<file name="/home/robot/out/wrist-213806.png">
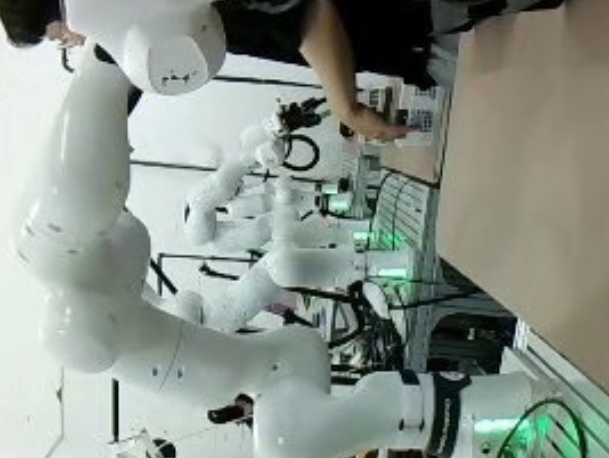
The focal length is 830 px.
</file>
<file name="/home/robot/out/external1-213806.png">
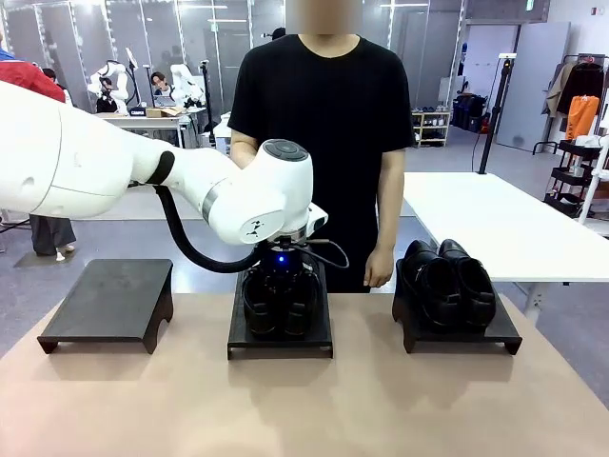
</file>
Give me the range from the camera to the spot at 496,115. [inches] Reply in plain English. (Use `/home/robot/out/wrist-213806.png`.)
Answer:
The depth of the spot at 496,115 is 40.2 inches.
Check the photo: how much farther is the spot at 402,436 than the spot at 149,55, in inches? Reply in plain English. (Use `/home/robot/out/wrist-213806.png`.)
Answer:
Taking the spot at 149,55 as the reference, the spot at 402,436 is farther away by 17.9 inches.
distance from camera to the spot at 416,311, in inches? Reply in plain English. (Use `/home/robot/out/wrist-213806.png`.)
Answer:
The spot at 416,311 lies at roughly 85.3 inches from the camera.
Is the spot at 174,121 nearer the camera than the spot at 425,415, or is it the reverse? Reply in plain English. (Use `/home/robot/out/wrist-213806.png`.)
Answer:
In the comparison between the spot at 174,121 and the spot at 425,415, the closer to the camera is the spot at 425,415.
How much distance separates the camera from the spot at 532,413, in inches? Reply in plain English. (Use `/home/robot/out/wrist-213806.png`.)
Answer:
The spot at 532,413 lies at roughly 41.8 inches from the camera.
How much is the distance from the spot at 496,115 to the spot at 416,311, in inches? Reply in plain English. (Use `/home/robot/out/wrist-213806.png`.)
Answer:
A straight line from the spot at 496,115 to the spot at 416,311 would be 47.3 inches long.
